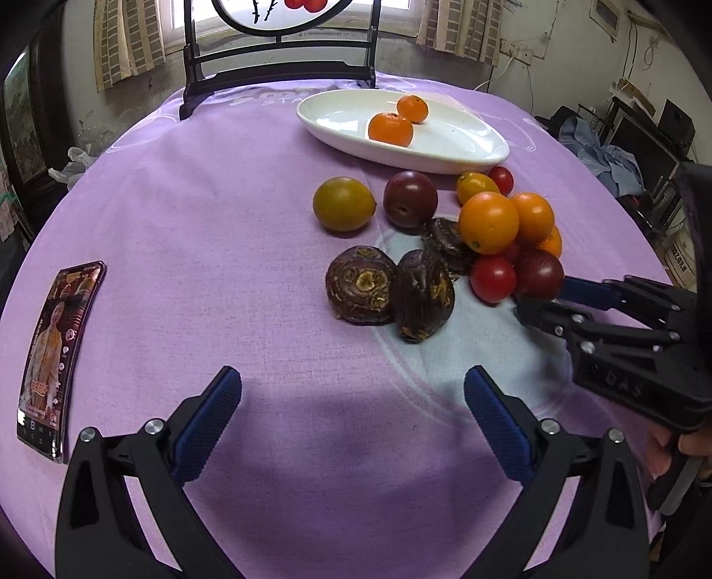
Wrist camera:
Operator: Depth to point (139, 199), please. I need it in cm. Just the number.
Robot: 19.8
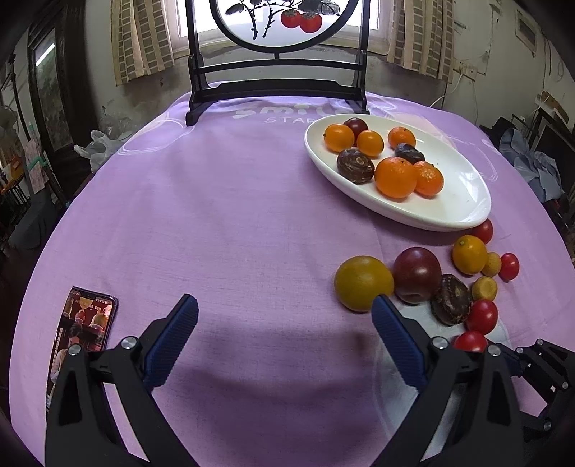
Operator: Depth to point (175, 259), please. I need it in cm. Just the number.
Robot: 17.3
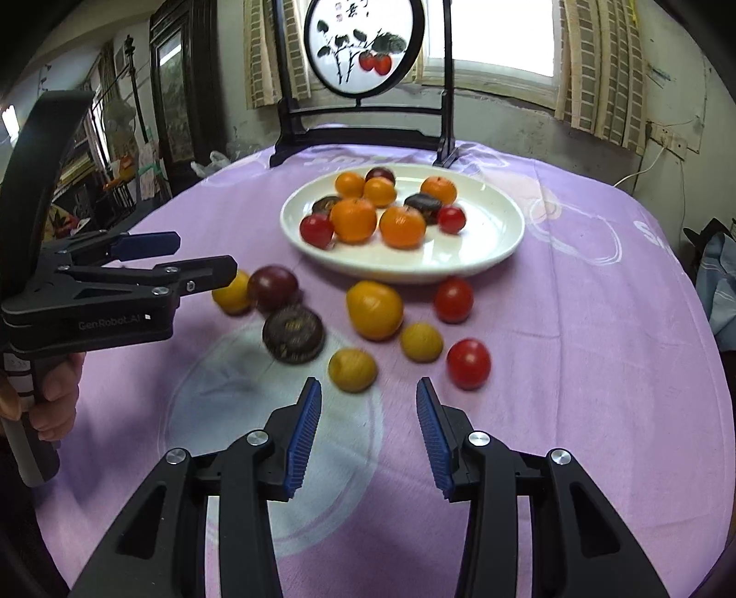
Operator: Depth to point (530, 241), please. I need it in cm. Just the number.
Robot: 27.3
